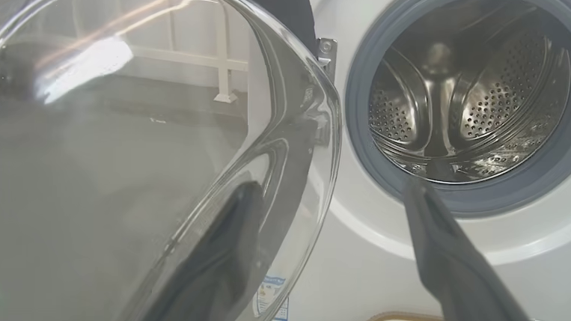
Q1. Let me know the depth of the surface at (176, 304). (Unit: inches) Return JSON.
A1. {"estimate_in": 2.9}

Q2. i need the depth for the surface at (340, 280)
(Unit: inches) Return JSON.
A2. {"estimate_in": 23.7}

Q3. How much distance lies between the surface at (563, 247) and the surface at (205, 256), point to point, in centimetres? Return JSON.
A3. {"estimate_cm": 58.7}

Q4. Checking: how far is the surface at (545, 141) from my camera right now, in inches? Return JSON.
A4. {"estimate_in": 18.7}

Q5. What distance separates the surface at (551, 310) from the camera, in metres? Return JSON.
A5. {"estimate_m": 0.539}

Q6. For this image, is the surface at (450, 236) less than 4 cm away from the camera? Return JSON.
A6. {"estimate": false}

